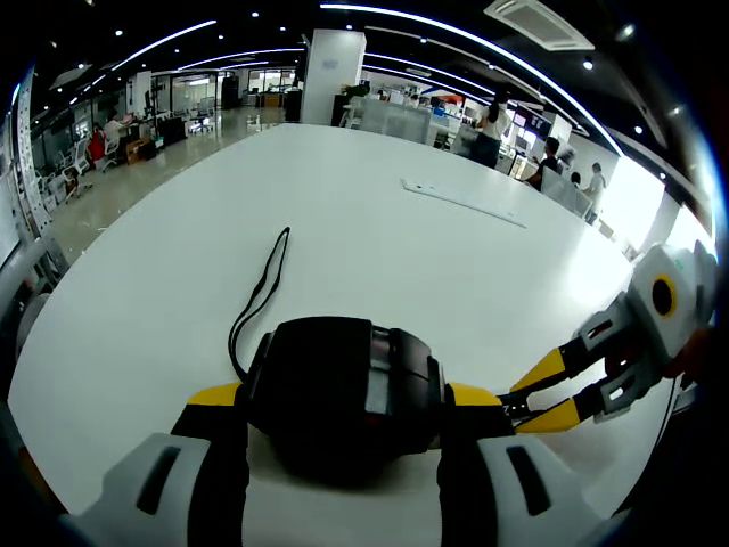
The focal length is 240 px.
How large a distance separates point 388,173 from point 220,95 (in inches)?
249.50

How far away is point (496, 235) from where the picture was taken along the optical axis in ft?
1.153

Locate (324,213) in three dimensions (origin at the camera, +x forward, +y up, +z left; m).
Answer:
(0.298, 0.079, 0.039)

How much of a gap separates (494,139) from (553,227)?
2.422m

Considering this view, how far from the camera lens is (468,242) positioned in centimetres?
31.3

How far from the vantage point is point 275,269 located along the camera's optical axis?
21.2 centimetres

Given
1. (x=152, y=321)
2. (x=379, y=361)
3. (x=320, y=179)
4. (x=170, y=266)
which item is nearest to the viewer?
(x=379, y=361)

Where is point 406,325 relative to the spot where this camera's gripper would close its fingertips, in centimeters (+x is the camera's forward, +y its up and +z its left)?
(7.5, 1.8, -3.8)

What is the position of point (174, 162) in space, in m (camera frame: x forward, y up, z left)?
(2.333, 1.555, 2.462)

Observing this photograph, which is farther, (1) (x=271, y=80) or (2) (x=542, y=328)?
(1) (x=271, y=80)

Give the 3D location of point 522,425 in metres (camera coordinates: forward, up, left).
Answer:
(0.112, -0.103, -0.115)

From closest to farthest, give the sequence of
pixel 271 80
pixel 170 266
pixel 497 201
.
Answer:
1. pixel 170 266
2. pixel 497 201
3. pixel 271 80

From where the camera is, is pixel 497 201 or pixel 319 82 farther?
pixel 319 82

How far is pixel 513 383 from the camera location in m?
0.158

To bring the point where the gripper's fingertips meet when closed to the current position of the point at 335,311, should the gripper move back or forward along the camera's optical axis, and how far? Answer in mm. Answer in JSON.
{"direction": "forward", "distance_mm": 74}

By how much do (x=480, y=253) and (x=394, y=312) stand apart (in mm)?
180

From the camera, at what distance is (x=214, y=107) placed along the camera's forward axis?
3.846 metres

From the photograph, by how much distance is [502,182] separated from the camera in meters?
0.712

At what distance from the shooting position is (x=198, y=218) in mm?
255

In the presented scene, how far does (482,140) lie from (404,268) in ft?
9.534

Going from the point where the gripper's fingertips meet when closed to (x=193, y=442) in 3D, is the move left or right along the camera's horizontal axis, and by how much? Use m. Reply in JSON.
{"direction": "left", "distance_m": 0.057}

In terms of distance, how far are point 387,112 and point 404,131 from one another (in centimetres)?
17.3

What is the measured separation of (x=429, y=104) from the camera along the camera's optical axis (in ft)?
15.310

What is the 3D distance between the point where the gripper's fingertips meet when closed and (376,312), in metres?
0.086

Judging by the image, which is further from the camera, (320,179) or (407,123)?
(407,123)

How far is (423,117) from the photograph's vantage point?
4.123 feet

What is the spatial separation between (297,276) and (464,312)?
0.159 meters
